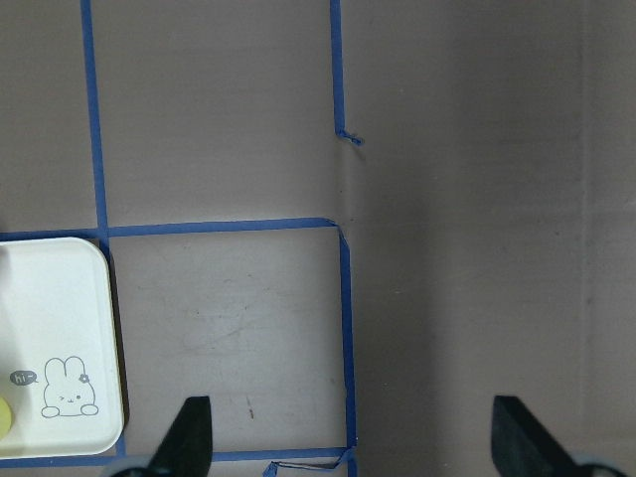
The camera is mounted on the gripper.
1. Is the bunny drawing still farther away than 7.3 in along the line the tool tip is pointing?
yes
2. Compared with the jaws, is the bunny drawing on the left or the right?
The bunny drawing is positioned to the gripper's left.
